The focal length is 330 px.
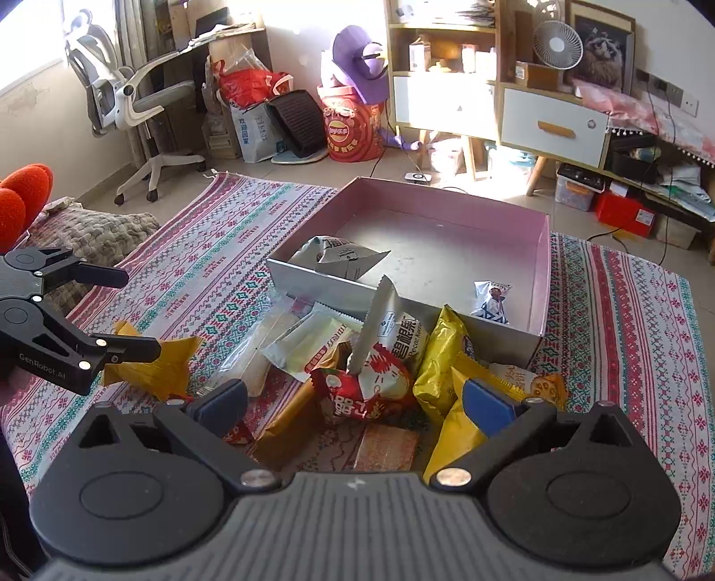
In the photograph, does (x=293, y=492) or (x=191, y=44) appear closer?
(x=293, y=492)

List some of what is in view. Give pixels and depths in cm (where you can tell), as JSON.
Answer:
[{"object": "red-and-white bag", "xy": [367, 385], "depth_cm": 19.7}, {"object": "quilted cushion", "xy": [89, 233], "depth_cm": 41.3}, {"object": "office chair", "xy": [133, 103], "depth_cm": 107.5}, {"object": "white snack packet", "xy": [340, 257], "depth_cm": 29.3}, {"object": "pink open box", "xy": [543, 286], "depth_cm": 26.0}, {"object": "yellow packet", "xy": [152, 366]}]

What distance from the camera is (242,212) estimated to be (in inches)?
18.44

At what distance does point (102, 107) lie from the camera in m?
1.01

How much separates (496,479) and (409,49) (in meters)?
1.28

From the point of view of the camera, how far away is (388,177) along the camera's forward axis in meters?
1.19

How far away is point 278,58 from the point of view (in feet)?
4.44

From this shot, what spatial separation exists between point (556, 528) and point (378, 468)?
159 mm

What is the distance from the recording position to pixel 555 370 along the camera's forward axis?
23.8 centimetres

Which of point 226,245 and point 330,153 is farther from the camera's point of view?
point 330,153

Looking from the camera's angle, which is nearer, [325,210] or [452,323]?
[452,323]

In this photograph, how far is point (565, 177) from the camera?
36.36 inches

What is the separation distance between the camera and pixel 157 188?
1470 millimetres

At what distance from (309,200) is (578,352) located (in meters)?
0.40

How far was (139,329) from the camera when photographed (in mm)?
318

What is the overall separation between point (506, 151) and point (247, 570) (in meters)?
1.29

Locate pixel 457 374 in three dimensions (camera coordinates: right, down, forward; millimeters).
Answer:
(58, 39, 177)

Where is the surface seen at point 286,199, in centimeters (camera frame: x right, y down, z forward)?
(-10.2, -15.7, 47.6)
